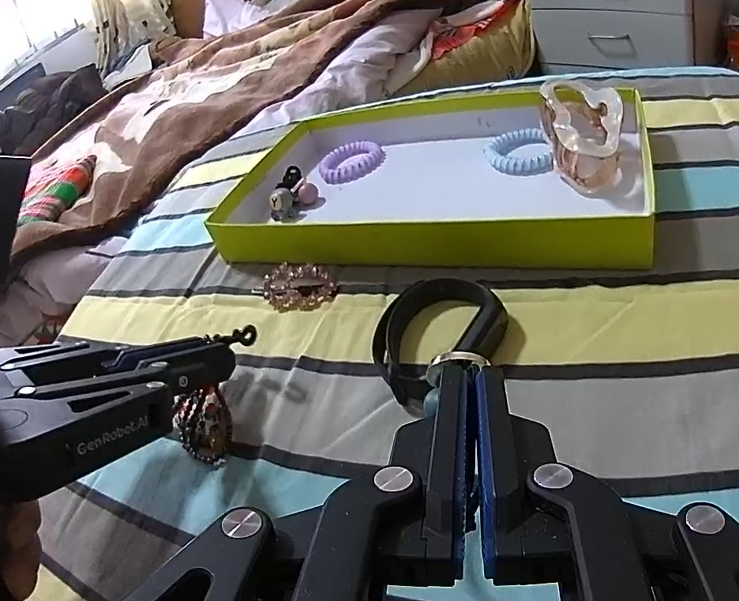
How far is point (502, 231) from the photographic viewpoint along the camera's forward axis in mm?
220

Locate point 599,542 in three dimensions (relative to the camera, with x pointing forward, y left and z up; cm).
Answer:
(5.9, -3.2, -3.7)

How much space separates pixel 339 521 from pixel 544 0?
1125mm

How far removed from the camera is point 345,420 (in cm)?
20.9

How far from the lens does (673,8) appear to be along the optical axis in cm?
67.8

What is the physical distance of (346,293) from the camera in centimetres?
26.8

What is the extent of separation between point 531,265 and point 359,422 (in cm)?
11.2

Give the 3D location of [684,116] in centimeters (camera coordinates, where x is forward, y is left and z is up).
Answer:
(28.2, -22.6, 13.4)

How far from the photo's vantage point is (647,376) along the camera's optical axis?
0.553 ft

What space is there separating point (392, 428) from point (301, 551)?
0.422 ft

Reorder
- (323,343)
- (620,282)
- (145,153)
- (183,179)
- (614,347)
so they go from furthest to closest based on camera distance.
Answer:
1. (145,153)
2. (183,179)
3. (323,343)
4. (620,282)
5. (614,347)

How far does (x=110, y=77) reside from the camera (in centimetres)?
217.7

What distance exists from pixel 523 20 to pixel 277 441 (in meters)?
1.091

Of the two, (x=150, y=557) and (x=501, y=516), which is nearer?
(x=501, y=516)

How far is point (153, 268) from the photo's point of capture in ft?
1.220

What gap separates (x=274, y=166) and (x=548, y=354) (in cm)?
27.0

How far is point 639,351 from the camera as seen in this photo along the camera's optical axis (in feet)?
0.584

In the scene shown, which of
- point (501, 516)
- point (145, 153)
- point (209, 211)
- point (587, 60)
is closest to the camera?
point (501, 516)

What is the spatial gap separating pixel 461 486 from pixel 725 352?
149 mm

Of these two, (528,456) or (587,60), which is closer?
(528,456)

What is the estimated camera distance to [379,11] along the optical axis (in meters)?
0.844

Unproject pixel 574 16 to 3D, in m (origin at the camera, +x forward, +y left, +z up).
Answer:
(0.852, -0.421, 0.617)
